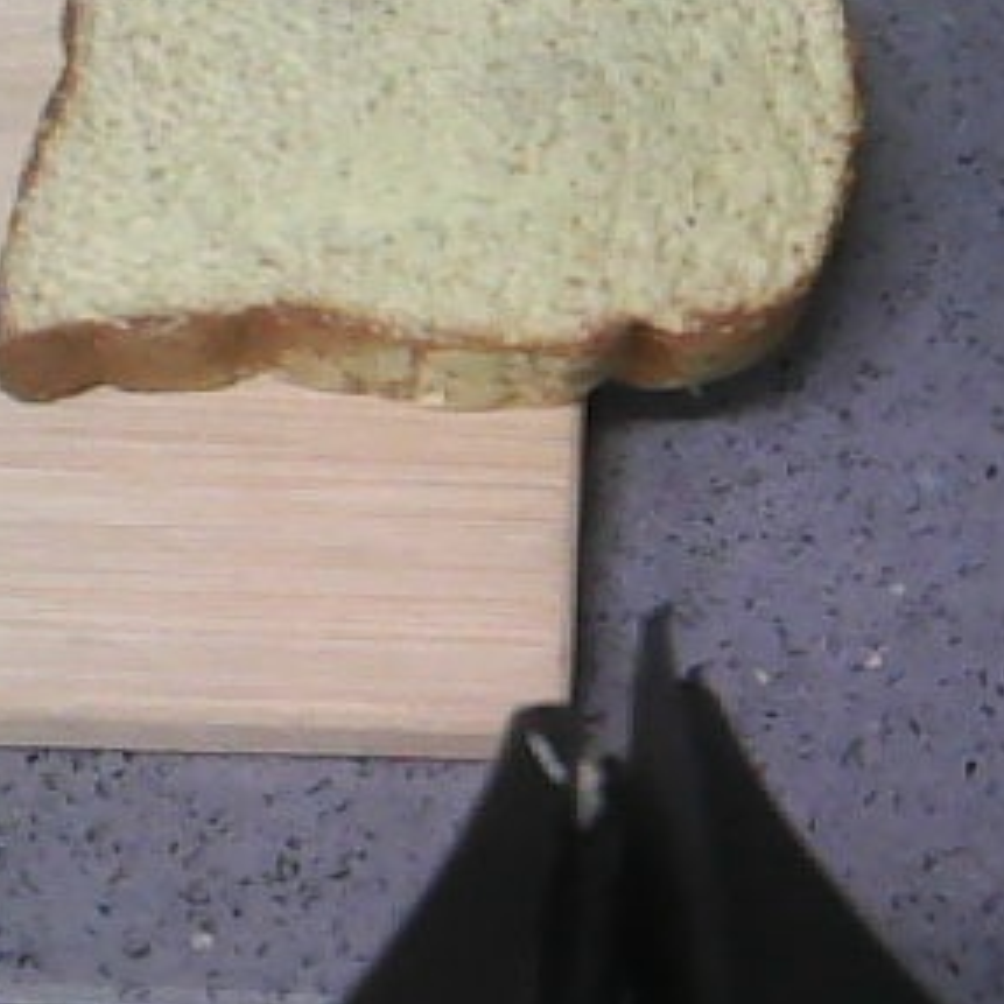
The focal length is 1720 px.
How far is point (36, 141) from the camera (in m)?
0.295
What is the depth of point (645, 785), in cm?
10.0
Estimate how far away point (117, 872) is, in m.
0.264
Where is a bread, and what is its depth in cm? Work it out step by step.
Pixel: (477, 134)
Endpoints: (46, 112), (848, 172)
Apparent span = √((848 - 46)² + (172 - 112)²) = 804 px
True span ≈ 13.8 cm
Depth = focal length × true span / apparent span = 1720 × 13.8 / 804 = 29.5 cm
